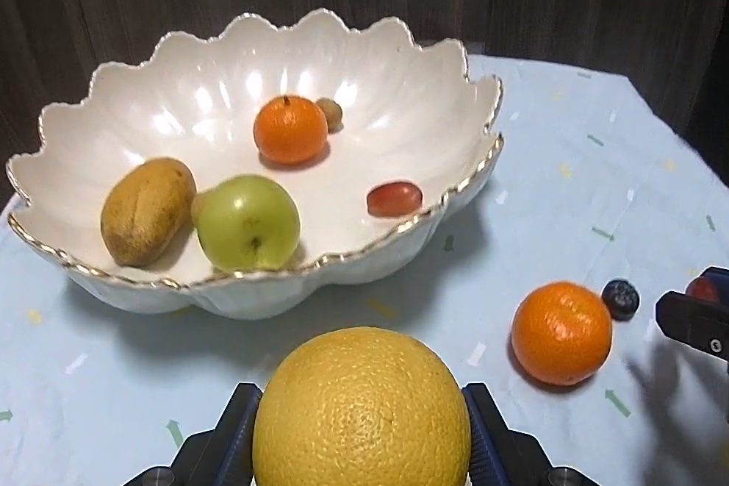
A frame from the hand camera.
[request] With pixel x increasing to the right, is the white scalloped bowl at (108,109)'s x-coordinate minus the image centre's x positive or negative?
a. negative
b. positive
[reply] a.
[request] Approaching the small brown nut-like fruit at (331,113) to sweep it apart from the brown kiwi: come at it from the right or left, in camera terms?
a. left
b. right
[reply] a.
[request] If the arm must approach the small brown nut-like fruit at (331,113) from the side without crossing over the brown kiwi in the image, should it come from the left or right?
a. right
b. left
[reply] a.
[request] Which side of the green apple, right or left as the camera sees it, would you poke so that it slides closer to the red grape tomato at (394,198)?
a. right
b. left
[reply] b.
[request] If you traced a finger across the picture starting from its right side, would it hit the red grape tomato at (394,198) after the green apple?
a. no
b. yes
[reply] a.
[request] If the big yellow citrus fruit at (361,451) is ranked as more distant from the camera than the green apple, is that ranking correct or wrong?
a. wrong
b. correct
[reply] a.
